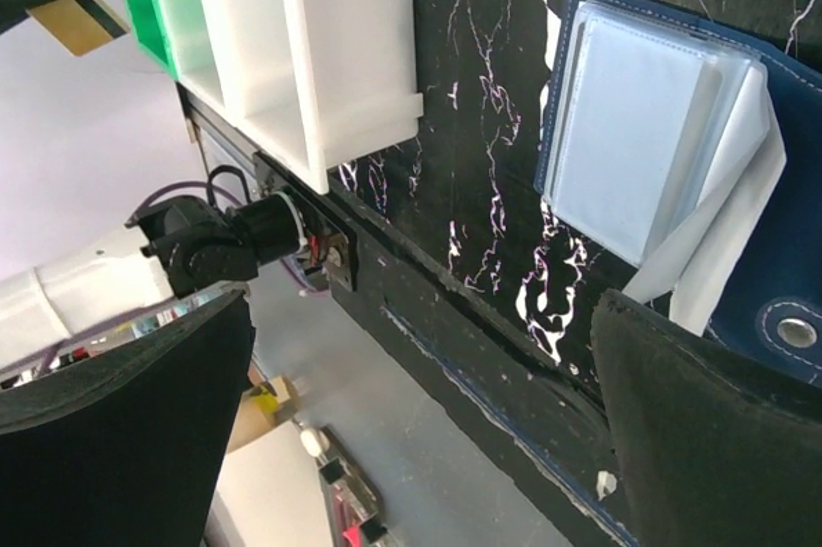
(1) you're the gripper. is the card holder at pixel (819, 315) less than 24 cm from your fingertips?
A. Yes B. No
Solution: A
